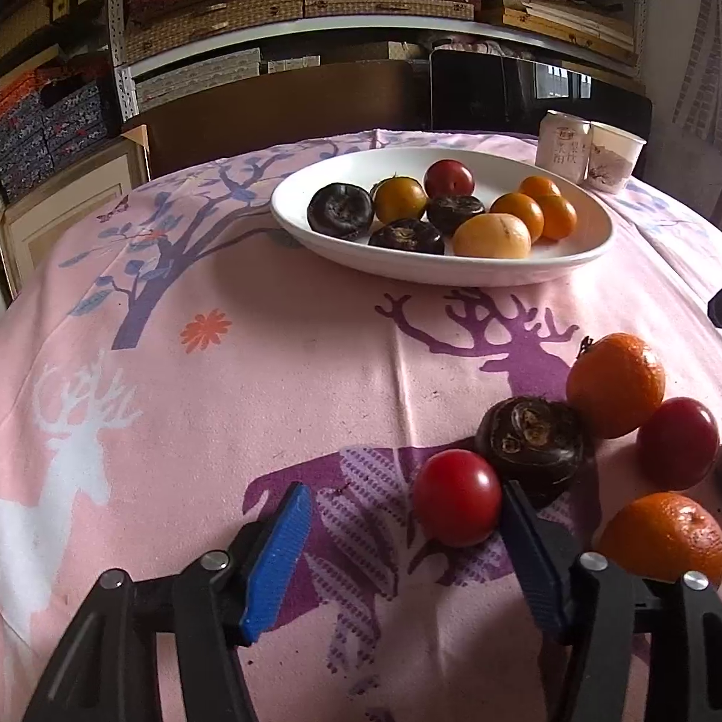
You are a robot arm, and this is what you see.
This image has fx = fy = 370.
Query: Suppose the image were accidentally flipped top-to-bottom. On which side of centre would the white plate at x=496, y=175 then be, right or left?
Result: right
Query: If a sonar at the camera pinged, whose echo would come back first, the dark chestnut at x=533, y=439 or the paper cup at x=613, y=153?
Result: the dark chestnut
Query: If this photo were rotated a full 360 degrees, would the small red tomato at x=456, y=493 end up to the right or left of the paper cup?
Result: left
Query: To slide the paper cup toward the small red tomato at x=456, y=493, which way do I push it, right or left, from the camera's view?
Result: left
